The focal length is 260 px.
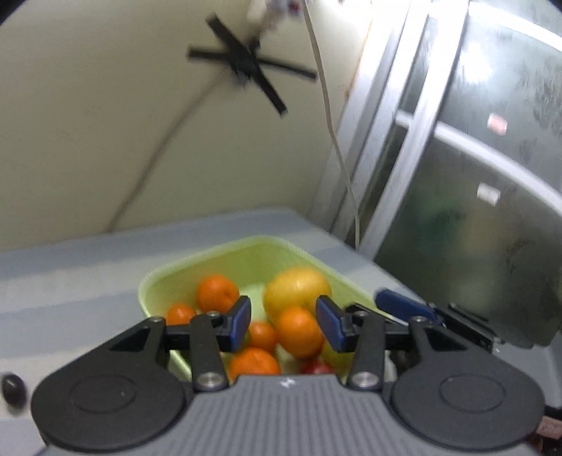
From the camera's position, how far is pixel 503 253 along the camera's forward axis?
12.46 inches

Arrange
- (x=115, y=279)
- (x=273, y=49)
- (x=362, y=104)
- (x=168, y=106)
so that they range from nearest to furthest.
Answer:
(x=115, y=279)
(x=168, y=106)
(x=273, y=49)
(x=362, y=104)

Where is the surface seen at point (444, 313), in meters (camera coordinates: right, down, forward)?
(0.121, 0.057, 0.169)

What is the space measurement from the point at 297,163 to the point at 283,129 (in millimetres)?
87

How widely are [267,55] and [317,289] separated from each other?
351mm

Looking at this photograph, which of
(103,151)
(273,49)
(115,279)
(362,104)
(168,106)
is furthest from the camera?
(362,104)

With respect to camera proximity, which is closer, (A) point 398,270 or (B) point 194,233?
(B) point 194,233

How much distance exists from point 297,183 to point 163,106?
31.6 centimetres

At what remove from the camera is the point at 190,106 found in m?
0.314

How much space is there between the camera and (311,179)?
556mm

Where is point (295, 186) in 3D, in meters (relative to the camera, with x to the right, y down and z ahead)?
(0.017, -0.110, 0.540)

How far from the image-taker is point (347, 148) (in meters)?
0.512

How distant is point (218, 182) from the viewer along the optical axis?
0.417 m

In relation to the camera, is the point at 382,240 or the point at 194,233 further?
the point at 382,240

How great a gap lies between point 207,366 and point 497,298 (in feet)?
1.524

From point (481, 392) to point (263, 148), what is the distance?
44.8 cm

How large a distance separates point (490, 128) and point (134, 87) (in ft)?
1.728

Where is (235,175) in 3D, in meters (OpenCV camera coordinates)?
(-0.089, -0.109, 0.431)

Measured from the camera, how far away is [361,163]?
0.537m

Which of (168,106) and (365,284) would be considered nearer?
(168,106)

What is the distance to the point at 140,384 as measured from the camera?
5.2 cm

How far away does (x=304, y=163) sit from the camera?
0.518 metres

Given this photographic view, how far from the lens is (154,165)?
0.329 meters
